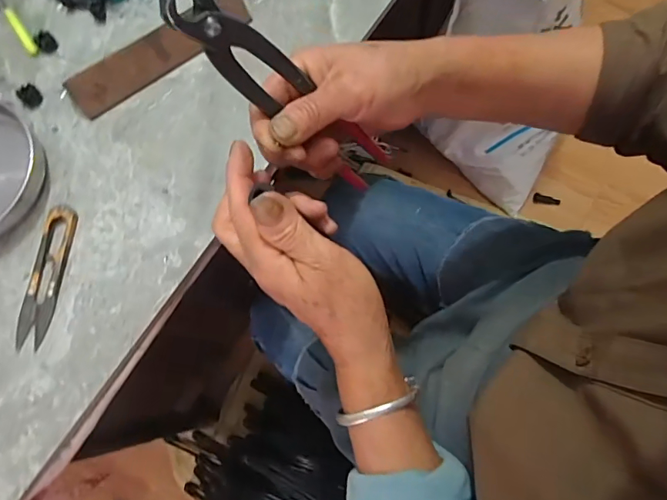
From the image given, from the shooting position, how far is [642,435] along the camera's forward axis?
0.218 metres

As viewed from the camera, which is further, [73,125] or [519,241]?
[519,241]

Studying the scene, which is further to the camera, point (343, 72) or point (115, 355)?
point (115, 355)

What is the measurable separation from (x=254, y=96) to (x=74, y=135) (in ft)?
0.766

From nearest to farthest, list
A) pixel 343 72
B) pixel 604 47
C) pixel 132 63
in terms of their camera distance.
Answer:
pixel 343 72 < pixel 604 47 < pixel 132 63

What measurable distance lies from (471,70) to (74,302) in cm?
35.3

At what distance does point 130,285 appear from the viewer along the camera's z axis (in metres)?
0.369

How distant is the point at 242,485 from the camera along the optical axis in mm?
844

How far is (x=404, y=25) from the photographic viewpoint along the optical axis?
0.792 metres

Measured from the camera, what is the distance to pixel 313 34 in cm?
44.5

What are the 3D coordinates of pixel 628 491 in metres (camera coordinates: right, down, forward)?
(0.132, 0.108, 0.202)

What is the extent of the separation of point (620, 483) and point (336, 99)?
0.810 feet

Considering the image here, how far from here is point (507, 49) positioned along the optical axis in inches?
12.11

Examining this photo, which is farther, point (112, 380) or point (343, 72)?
point (112, 380)

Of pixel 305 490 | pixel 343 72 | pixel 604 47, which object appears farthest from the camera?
pixel 305 490

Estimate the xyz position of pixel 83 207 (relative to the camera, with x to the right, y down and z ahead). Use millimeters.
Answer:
(-219, -37, 396)

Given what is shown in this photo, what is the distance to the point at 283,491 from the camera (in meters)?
0.844

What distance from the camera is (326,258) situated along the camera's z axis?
0.263 metres

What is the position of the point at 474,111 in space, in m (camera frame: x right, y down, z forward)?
(0.105, -0.103, 0.334)

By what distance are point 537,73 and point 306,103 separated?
0.534ft

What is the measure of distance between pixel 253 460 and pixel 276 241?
720mm

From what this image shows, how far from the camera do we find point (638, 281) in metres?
0.263

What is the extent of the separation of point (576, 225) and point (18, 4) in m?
1.278
